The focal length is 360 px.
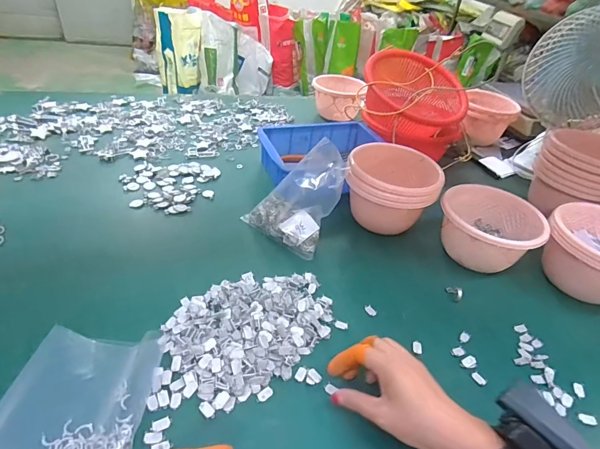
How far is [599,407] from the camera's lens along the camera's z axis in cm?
40.4

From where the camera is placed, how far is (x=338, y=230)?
599 mm

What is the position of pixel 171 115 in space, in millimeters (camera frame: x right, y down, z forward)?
(-312, -265, 877)

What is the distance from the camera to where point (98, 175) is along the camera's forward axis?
0.655m

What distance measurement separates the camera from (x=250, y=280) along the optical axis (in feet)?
1.616

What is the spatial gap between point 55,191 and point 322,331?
1.665ft

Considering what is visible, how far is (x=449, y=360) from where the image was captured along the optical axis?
1.409 ft

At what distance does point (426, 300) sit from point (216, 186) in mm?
411

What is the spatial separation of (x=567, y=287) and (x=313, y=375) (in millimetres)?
423

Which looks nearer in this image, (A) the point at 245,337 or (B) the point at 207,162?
(A) the point at 245,337

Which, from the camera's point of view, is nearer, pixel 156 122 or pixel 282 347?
pixel 282 347

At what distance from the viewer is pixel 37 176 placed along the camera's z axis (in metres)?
0.632

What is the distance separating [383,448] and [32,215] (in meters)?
0.582

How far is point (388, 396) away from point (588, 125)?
755 mm

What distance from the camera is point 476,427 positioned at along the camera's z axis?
0.312 meters

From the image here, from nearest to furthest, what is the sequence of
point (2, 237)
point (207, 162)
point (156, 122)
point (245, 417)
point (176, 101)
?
point (245, 417), point (2, 237), point (207, 162), point (156, 122), point (176, 101)

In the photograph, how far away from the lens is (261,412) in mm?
365

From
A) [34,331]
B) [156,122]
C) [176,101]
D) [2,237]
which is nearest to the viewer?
[34,331]

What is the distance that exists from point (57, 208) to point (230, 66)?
2162 millimetres

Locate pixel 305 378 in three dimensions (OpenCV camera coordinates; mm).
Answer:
(6, 167, 390)

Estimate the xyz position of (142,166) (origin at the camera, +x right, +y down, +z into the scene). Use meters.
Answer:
(-0.299, -0.110, 0.688)

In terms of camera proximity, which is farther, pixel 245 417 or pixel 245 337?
pixel 245 337

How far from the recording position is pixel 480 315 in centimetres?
48.9
